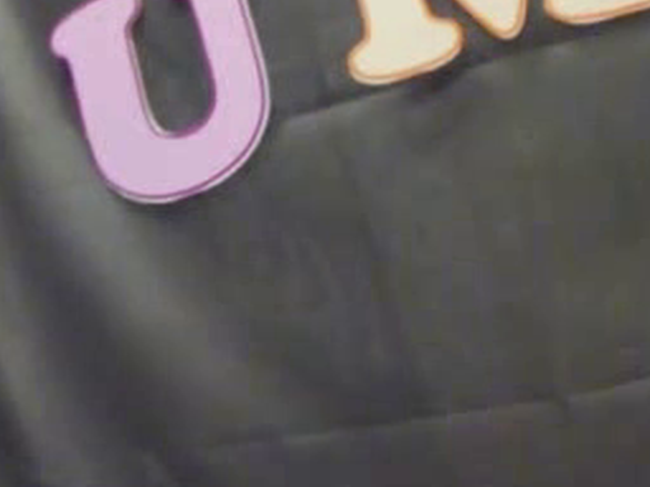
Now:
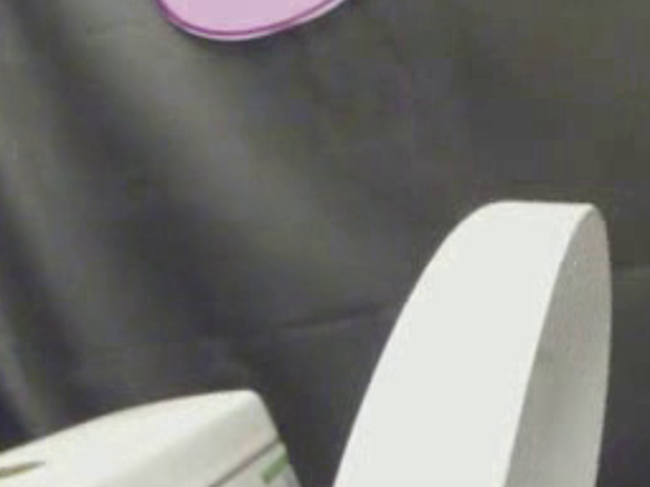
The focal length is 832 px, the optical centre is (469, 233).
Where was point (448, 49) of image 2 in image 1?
[322, 210]
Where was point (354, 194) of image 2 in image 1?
[254, 337]
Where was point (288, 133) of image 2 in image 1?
[199, 284]
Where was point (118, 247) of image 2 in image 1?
[68, 375]
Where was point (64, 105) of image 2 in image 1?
[24, 252]
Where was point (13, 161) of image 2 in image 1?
out of view
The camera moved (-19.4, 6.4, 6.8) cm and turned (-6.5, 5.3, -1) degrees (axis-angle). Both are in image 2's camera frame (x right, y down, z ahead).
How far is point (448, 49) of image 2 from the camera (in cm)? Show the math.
Same point in image 1: (322, 210)
Lens distortion: too large to triangulate
Estimated depth ≈ 69.9 cm
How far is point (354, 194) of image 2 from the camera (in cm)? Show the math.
Same point in image 1: (254, 337)
Lens distortion: too large to triangulate
Estimated depth ≈ 72.2 cm
